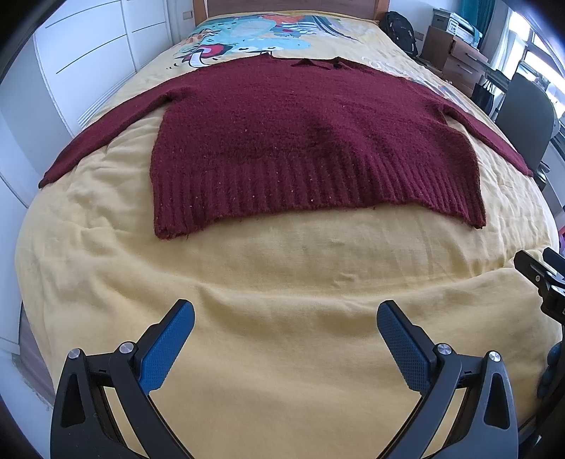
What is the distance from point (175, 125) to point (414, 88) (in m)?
0.45

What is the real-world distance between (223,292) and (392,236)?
0.14 metres

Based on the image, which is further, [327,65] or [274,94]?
[327,65]

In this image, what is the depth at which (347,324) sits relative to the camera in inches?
5.44

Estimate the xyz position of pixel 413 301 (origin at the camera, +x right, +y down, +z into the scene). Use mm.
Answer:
(102, 49, 144)

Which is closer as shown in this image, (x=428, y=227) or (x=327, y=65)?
(x=428, y=227)

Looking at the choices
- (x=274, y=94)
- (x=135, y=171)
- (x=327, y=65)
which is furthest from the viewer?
(x=327, y=65)

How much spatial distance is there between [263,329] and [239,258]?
55 mm

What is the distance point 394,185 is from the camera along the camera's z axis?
0.587ft

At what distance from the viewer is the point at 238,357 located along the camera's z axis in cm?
12.8

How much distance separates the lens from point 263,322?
139mm

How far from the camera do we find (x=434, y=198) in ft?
0.58

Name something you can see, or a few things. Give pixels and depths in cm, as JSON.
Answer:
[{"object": "dark red knitted sweater", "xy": [300, 141], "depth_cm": 20.1}, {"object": "yellow bedspread", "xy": [282, 275], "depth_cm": 15.4}]

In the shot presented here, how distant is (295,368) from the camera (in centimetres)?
12.5

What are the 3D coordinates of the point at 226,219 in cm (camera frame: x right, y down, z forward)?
(-4.5, -1.5, 17.0)

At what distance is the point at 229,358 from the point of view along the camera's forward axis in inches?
5.01

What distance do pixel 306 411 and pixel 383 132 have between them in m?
0.28

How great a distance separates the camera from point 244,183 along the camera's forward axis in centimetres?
17.8
